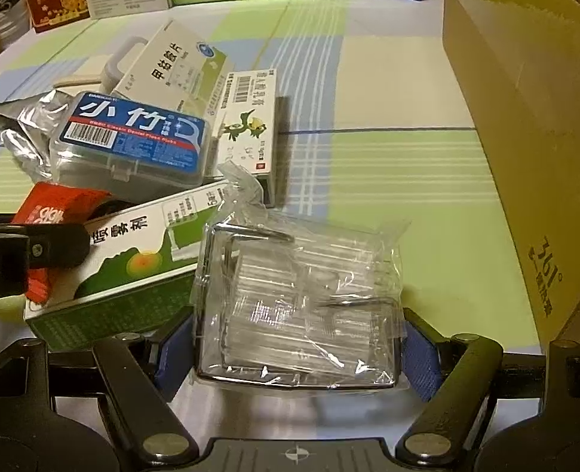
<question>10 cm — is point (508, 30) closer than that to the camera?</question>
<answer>No.</answer>
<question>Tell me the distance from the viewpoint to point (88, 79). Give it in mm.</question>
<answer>402</answer>
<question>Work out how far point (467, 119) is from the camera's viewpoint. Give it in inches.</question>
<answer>11.8</answer>
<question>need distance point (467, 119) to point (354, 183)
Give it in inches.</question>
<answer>4.4</answer>
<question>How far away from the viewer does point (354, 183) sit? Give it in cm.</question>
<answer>26.4</answer>
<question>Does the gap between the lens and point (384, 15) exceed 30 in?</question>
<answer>No.</answer>
